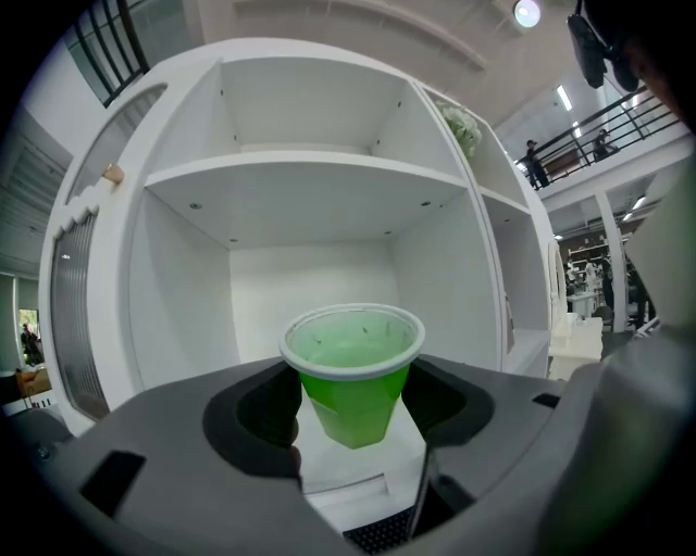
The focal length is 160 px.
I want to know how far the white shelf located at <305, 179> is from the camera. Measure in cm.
15.3
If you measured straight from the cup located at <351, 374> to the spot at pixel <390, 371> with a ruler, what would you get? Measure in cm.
1.5
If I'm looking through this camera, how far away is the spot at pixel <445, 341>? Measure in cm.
25.9
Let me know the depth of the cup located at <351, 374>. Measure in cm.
5.3
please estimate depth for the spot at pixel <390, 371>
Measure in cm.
5.6
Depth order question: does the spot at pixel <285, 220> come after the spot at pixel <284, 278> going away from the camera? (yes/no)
No
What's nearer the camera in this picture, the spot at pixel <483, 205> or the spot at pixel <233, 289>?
spot at pixel <483, 205>
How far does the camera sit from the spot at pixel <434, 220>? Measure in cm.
25.9
